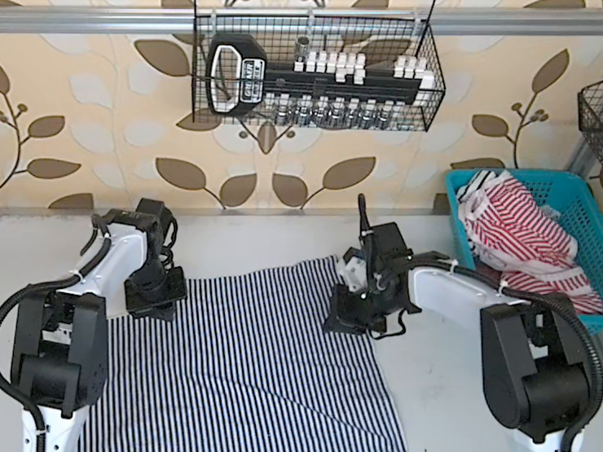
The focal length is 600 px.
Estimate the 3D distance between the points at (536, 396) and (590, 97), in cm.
51.4
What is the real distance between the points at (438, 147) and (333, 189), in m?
0.212
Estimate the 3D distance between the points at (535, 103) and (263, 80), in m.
0.544
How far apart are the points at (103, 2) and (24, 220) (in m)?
0.488
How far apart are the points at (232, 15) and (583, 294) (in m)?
0.739
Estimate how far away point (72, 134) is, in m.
1.115
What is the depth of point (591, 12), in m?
0.931
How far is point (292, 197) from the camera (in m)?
1.243
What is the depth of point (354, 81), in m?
0.837
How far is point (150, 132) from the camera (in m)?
1.111
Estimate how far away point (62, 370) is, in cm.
65.2
